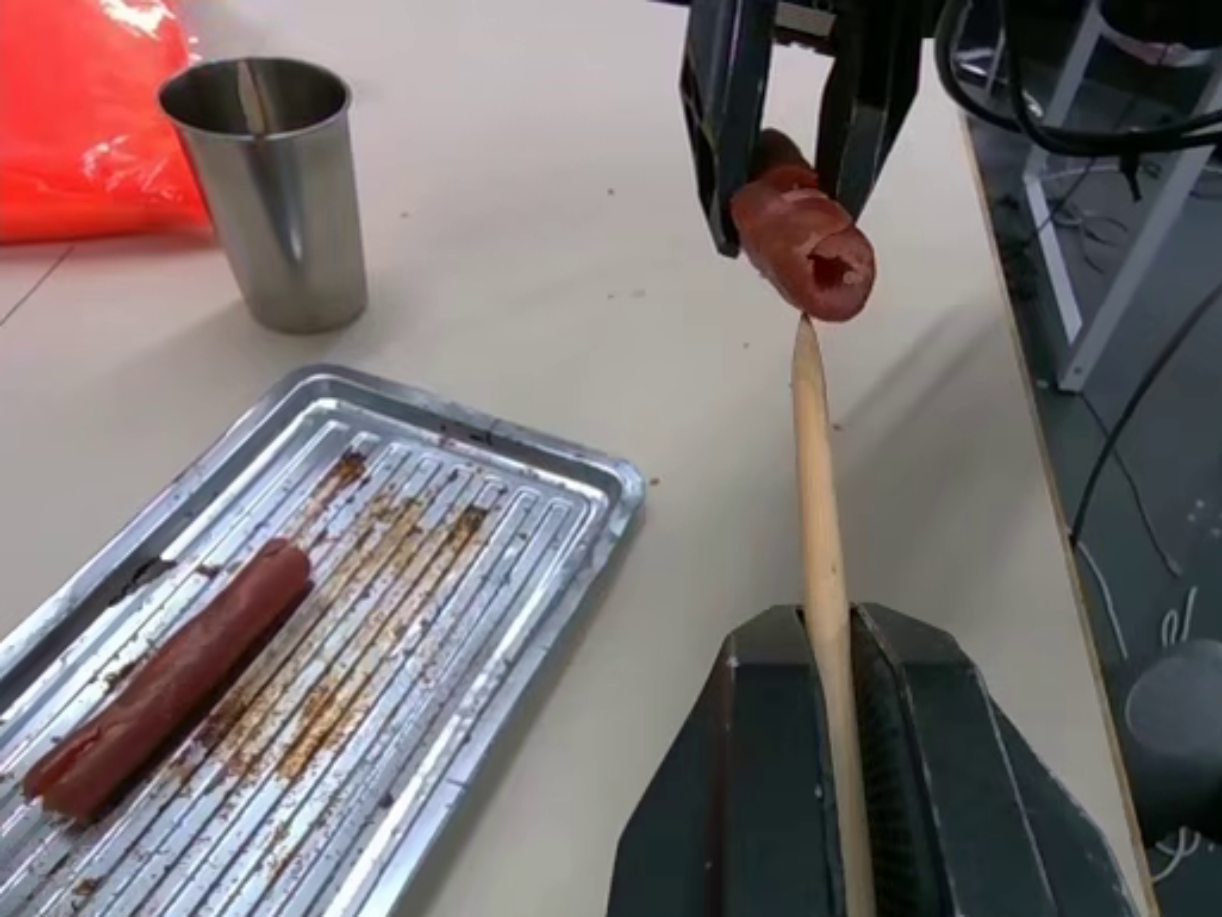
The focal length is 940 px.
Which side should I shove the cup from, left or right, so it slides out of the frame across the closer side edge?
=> Right.
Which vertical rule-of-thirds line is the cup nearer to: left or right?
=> Left.
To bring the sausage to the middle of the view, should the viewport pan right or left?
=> Left.
